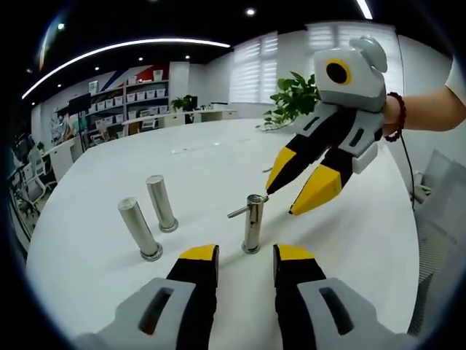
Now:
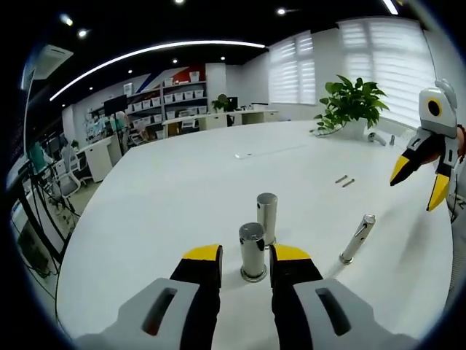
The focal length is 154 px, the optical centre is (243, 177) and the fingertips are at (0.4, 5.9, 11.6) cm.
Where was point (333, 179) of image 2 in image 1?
[263, 169]
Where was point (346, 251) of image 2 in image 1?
[245, 239]
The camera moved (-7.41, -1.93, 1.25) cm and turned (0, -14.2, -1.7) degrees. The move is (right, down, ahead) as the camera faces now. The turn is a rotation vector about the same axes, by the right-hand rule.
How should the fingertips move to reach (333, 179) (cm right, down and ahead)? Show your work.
In image 1: (263, 169)
Lens distortion: too large to triangulate
Depth by eye ~ 29.3 cm
Right of the camera ~ 19.5 cm
Down from the camera ~ 0.5 cm
From the fingertips = (right, down, depth) - fingertips = (19.5, 0.5, 29.3) - (0.4, 5.9, 11.6) = (19.1, -5.4, 17.7) cm
Between the fingers? no
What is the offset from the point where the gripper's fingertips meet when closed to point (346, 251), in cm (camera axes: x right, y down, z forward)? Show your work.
In image 1: (245, 239)
Lens distortion: too large to triangulate
Depth by eye ~ 12.3 cm
Right of the camera ~ 10.9 cm
Down from the camera ~ 7.9 cm
From the fingertips = (right, down, depth) - fingertips = (10.9, 7.9, 12.3) - (0.4, 5.9, 11.6) = (10.5, 2.0, 0.7) cm
Between the fingers? no
